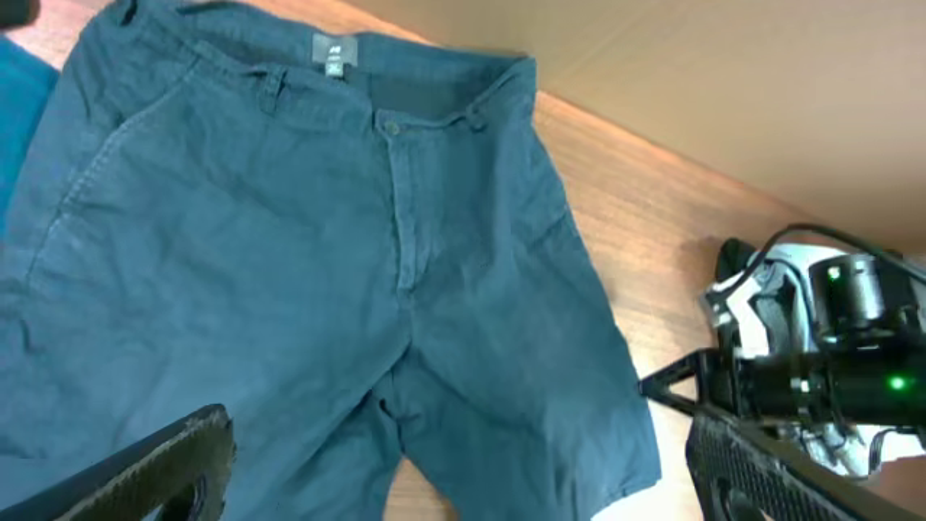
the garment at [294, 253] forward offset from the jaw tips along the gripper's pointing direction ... 0.280 m
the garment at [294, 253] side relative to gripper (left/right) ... Left
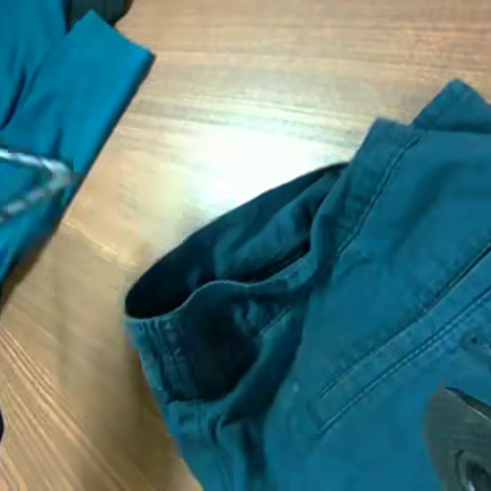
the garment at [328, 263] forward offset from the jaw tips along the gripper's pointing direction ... 0.144 m
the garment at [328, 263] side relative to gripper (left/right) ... Right
